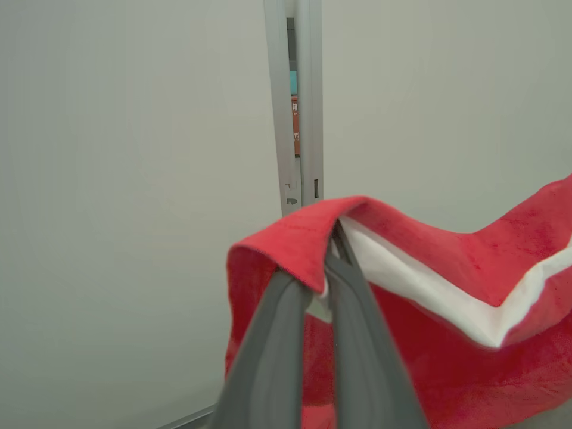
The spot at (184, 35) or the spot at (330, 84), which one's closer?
spot at (184, 35)
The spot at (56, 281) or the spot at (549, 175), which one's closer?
spot at (56, 281)
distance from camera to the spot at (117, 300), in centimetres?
45.4
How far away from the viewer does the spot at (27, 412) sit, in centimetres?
46.9
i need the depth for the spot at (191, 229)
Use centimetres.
45.2
